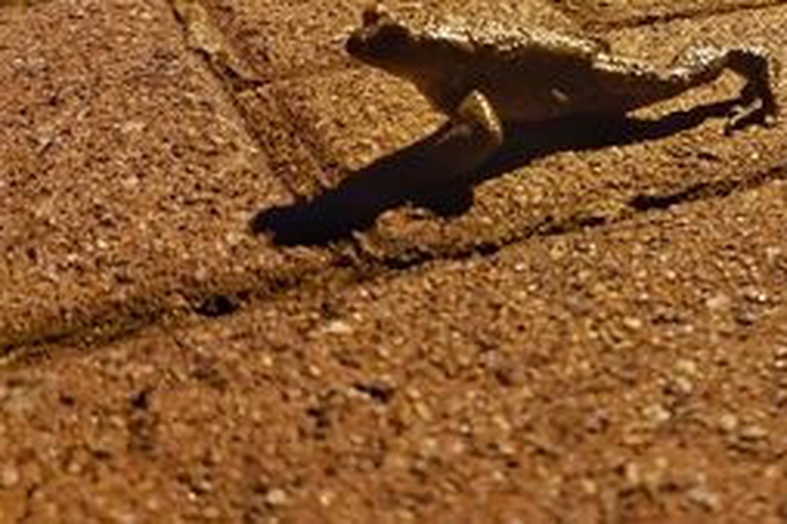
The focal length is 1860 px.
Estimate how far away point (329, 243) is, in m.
0.35
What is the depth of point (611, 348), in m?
0.33
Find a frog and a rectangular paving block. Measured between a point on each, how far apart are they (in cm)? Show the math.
Frog: pixel (540, 75), depth ≈ 39.6 cm
Rectangular paving block: pixel (683, 134), depth ≈ 40.5 cm
Offset in the image plane ≈ 3.3 cm
Depth offset = 40.5 - 39.6 = 0.9 cm
Straight-line distance = √(offset in the image plane² + depth offset²) = √(3.3² + 0.9²) = 3.4 cm
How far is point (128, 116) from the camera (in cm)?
41.0
